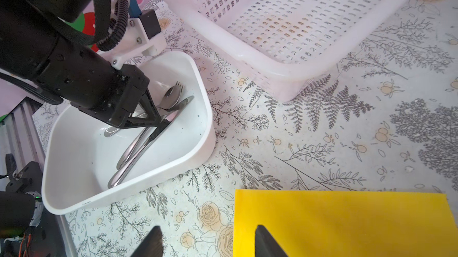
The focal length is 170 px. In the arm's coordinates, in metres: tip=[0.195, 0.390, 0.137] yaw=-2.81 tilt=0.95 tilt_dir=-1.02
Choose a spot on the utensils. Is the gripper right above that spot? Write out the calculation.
Utensils: pixel (148, 137)
Spot straight below the gripper: (236, 232)
Offset right in the picture ≈ -0.136 m
Offset up in the picture ≈ 0.131 m
Picture right, in the arm's axes = (cos(yaw), sin(yaw)) = (cos(-2.81), sin(-2.81)) = (-0.946, -0.326)
Picture up, in the arm's axes = (-sin(yaw), cos(yaw)) = (0.326, -0.946)
Move = offset right × picture right + offset up × picture up = -0.136 × (-0.946, -0.326) + 0.131 × (0.326, -0.946) = (0.171, -0.080) m
Goal = tip + move = (0.195, 0.390) + (0.171, -0.080) = (0.366, 0.310) m
Length of the move = √(0.171² + (-0.080)²) = 0.189 m
Lined up (within 0.02 m)? 0.189 ≥ 0.02, so no
